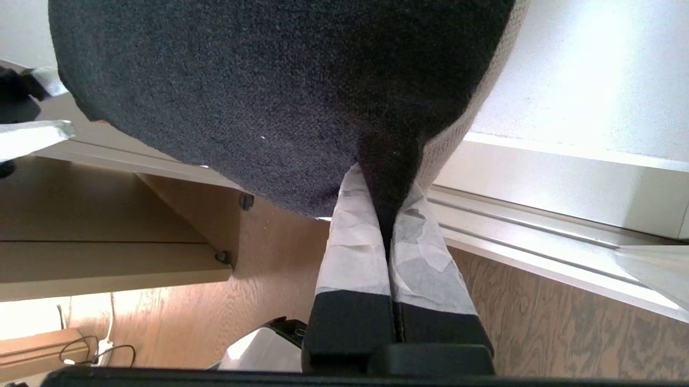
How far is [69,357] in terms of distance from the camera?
154.1 cm

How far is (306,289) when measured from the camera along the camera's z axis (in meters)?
0.88

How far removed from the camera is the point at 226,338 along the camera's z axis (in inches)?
45.88

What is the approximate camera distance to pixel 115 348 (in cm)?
166.7

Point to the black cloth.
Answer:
(269, 80)
